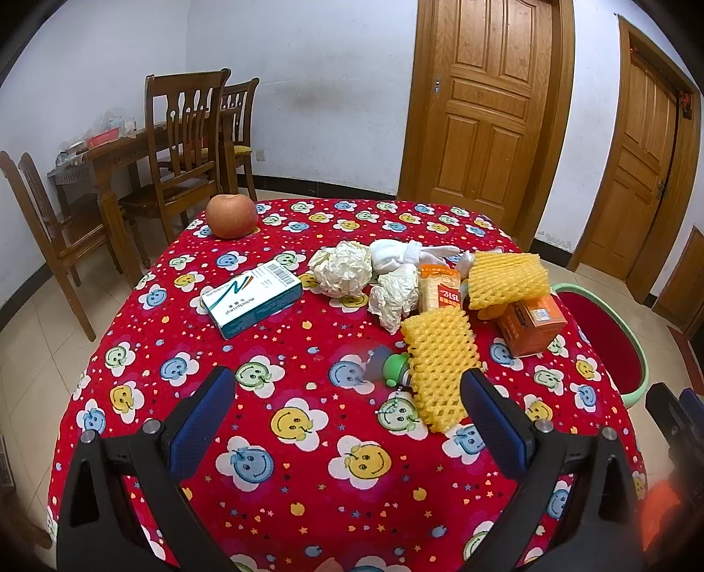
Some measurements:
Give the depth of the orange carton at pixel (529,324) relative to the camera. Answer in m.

0.190 meters

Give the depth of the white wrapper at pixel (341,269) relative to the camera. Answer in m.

0.239 meters

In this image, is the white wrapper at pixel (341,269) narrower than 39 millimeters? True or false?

false

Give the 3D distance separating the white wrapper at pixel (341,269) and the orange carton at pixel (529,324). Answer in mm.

173 millimeters

